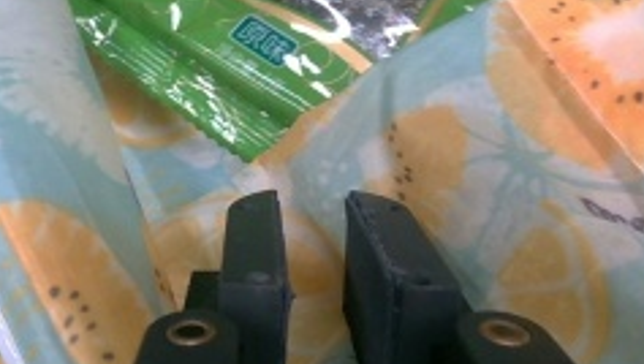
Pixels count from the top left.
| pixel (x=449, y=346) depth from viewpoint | 69 mm |
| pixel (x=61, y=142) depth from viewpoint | 82 mm |
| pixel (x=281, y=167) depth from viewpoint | 102 mm |
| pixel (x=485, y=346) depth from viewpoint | 65 mm |
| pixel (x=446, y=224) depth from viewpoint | 92 mm |
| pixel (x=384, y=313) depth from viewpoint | 73 mm |
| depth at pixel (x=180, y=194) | 121 mm |
